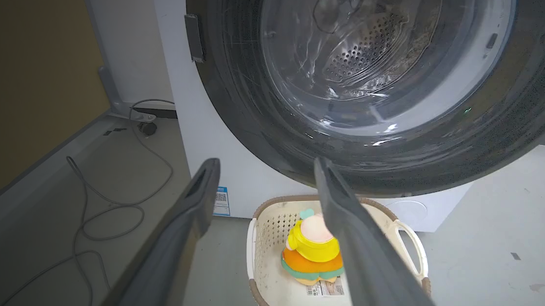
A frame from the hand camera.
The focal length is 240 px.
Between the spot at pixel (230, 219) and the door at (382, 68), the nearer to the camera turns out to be the door at (382, 68).
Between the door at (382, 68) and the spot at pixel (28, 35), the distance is 93.1 cm.
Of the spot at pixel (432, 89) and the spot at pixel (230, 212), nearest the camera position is the spot at pixel (432, 89).
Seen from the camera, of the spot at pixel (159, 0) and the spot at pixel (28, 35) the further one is the spot at pixel (28, 35).
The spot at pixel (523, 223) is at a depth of 66.7 cm.
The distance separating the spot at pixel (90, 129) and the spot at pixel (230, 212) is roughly 73.9 cm.
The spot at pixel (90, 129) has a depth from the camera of 93.4 cm.
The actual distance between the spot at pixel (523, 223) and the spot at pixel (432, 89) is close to 62.6 cm.
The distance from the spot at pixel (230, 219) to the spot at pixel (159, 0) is 52.6 cm.
